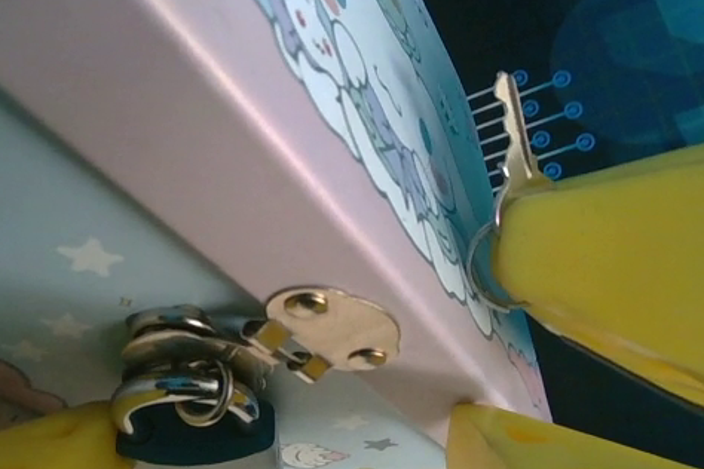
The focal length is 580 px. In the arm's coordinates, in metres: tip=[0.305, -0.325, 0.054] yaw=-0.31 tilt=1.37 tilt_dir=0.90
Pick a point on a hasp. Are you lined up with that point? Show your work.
Hasp: at (330, 328)
Going straight down, the gripper lands at: (290, 432)
Error right in the image ~ -0.022 m (measured in the arm's xy plane; from this camera angle, the point appears right of the landing spot)
Error up in the image ~ 0.003 m
Image right, in the arm's axes = (cos(yaw), sin(yaw)) = (cos(-0.31), sin(-0.31)) = (0.952, -0.305)
Image up, in the arm's axes = (-sin(yaw), cos(yaw)) = (0.305, 0.952)
Move = error right * image right + error up * image up = -0.022 * (0.952, -0.305) + 0.003 * (0.305, 0.952) = (-0.020, 0.010) m
Goal = tip + move = (0.305, -0.325) + (-0.020, 0.010) = (0.285, -0.315) m
Length of the move = sqrt((-0.020)**2 + 0.010**2) = 0.022 m
Lined up (within 0.02 m)? 0.022 >= 0.02, so no
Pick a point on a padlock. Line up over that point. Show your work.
Padlock: at (199, 437)
Going straight down, the gripper lands at: (290, 432)
Error right in the image ~ -0.015 m
Error up in the image ~ -0.004 m
Image right, in the arm's axes = (cos(yaw), sin(yaw)) = (cos(-0.31), sin(-0.31)) = (0.952, -0.305)
Image up, in the arm's axes = (-sin(yaw), cos(yaw)) = (0.305, 0.952)
Move = error right * image right + error up * image up = -0.015 * (0.952, -0.305) + (-0.004) * (0.305, 0.952) = (-0.015, 0.001) m
Goal = tip + move = (0.305, -0.325) + (-0.015, 0.001) = (0.290, -0.324) m
Length of the move = sqrt((-0.015)**2 + 0.001**2) = 0.015 m
Already lined up (within 0.02 m)? 0.015 < 0.02, so yes
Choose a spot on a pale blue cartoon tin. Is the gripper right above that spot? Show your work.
Pale blue cartoon tin: at (178, 88)
Going straight down, the gripper lands at: (290, 432)
Error right in the image ~ -0.060 m
Error up in the image ~ 0.006 m
Image right, in the arm's axes = (cos(yaw), sin(yaw)) = (cos(-0.31), sin(-0.31)) = (0.952, -0.305)
Image up, in the arm's axes = (-sin(yaw), cos(yaw)) = (0.305, 0.952)
Move = error right * image right + error up * image up = -0.060 * (0.952, -0.305) + 0.006 * (0.305, 0.952) = (-0.055, 0.024) m
Goal = tip + move = (0.305, -0.325) + (-0.055, 0.024) = (0.250, -0.301) m
Length of the move = sqrt((-0.055)**2 + 0.024**2) = 0.060 m
Lined up (within 0.02 m)? 0.060 >= 0.02, so no
